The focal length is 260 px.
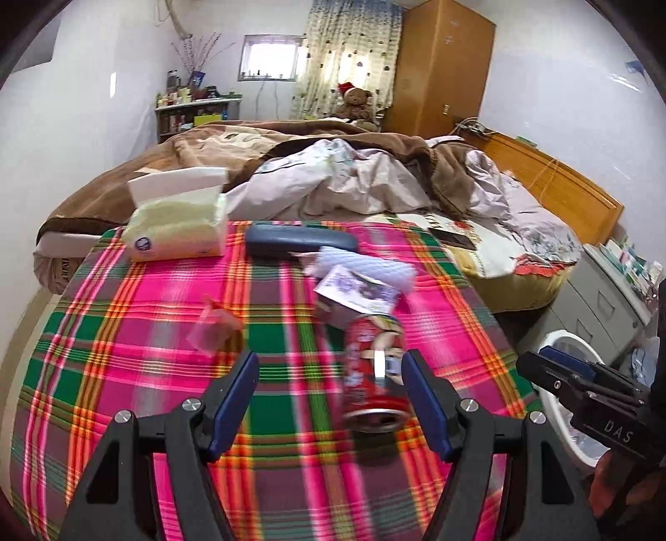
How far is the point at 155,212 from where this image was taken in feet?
0.83

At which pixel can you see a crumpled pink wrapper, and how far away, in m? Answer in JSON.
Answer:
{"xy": [212, 329], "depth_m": 0.195}

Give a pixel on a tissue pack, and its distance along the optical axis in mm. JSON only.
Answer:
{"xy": [179, 225], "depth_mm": 260}

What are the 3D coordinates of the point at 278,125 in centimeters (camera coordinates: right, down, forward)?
(-28.6, -91.9, 122.3)

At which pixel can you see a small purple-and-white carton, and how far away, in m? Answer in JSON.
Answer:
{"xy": [354, 300], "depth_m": 0.228}

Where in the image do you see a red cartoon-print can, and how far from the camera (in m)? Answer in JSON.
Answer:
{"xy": [373, 375], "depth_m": 0.161}

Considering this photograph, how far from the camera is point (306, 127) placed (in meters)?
1.21

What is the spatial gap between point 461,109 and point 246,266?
215.8cm

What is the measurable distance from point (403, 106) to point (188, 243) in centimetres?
224.6

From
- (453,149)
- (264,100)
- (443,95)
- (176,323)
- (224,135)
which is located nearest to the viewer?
(176,323)

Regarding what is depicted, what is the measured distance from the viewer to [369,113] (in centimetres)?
203.1

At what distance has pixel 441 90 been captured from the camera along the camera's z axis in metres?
1.37

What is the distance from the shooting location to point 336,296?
229mm

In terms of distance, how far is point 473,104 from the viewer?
144.0cm

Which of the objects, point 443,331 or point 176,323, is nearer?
point 176,323

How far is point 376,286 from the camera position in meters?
0.24

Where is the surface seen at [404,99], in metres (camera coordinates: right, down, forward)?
(0.648, -1.611, 1.697)

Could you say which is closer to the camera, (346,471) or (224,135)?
(346,471)

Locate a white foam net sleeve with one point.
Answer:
[366,266]

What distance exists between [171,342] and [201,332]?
0.144ft

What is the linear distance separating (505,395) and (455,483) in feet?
0.76

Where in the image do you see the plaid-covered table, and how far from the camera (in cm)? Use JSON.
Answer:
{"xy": [125, 375], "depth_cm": 16.3}

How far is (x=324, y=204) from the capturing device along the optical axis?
0.61 m
